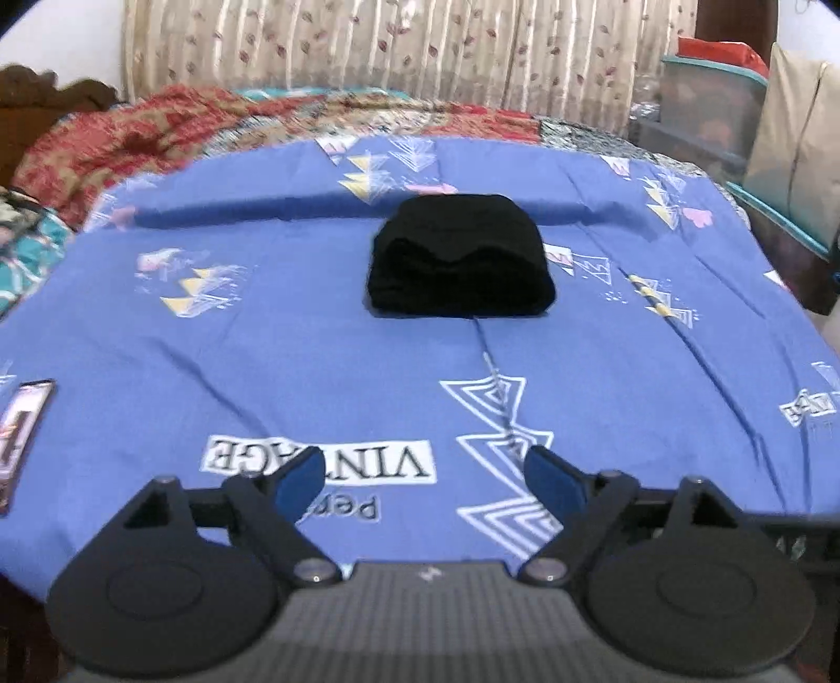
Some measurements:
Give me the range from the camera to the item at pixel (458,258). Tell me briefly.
Roughly 15.4 inches.
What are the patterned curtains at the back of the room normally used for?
They are normally used to cover a window, blocking light and providing privacy.
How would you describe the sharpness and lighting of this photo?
The photo is brightly lit but somewhat soft and lacking in fine detail.
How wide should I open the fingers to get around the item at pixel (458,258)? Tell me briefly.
Something like 7.6 inches.
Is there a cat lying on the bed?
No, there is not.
